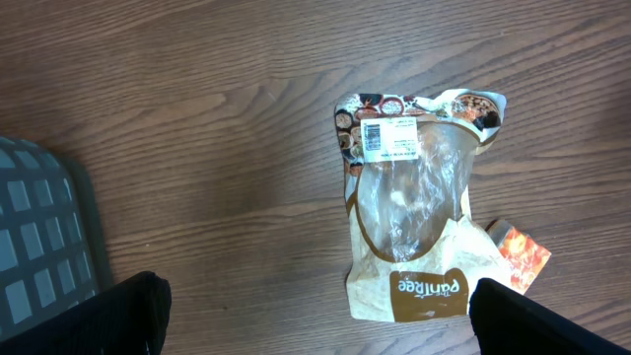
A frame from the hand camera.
Prompt: How far must I translate sideways so my jaws align with the orange packet near x=526, y=255? In mm, please. No need to be exact. Tell me briefly.
Response: 196 millimeters right, roughly.

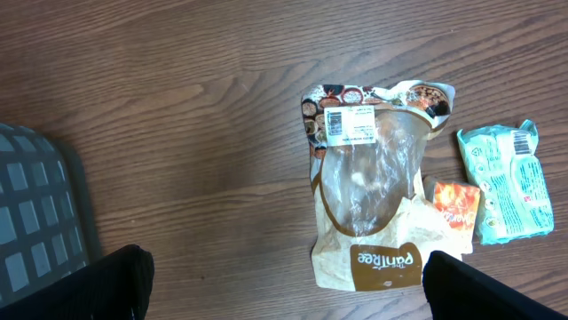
Prompt: How far must I translate sideways so my jaws align with the teal packet near x=498, y=147? In mm, please. No need to be exact. Tell me briefly.
Response: 222 millimeters right, roughly.

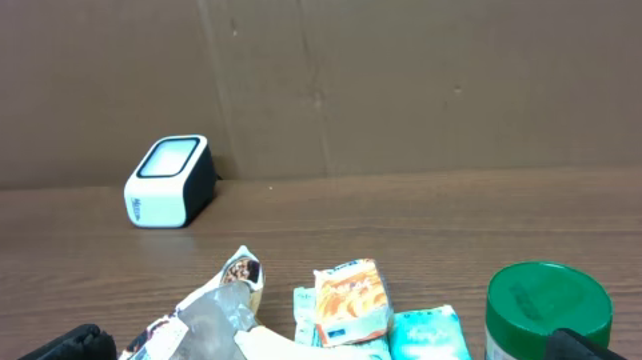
Prompt: How far must I translate sideways so my jaws align with the pale green packet near x=377, y=352? In mm, please. No need to be exact. Tell me briefly.
Response: 26 millimeters right, roughly.

